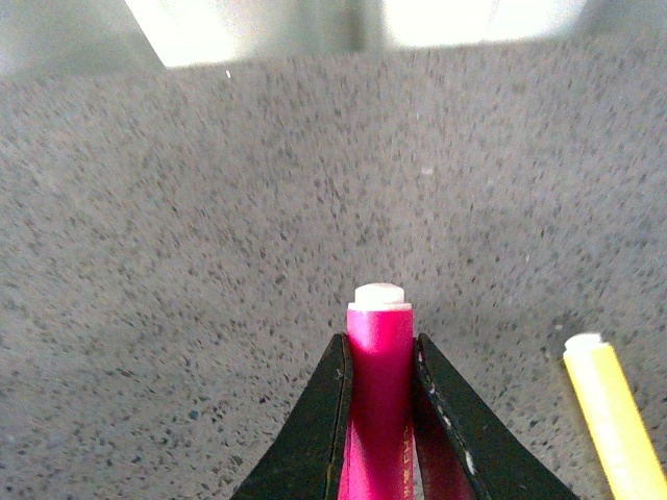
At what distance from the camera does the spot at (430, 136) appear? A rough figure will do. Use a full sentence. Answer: The camera is separated from the spot at (430, 136) by 18 centimeters.
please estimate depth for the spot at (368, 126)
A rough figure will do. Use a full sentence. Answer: Looking through the camera, the spot at (368, 126) is about 19 centimeters away.
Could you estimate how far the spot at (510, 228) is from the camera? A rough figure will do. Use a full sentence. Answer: The distance between the lens and the spot at (510, 228) is 17 centimeters.
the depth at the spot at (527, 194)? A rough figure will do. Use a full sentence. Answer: The spot at (527, 194) is at a depth of 17 centimeters.
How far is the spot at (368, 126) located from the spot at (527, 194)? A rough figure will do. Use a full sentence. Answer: The spot at (368, 126) and the spot at (527, 194) are 8 centimeters apart.
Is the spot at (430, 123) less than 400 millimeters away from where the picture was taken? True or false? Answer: true
